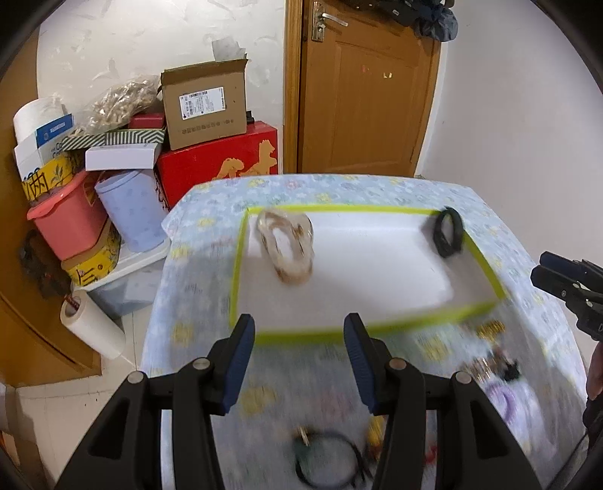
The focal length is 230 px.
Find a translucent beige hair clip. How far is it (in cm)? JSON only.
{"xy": [294, 269], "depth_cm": 19.8}
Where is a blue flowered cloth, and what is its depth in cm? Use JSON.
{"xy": [294, 386], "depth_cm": 15.6}
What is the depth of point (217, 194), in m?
0.34
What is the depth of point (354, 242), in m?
0.27
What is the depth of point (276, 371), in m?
0.16
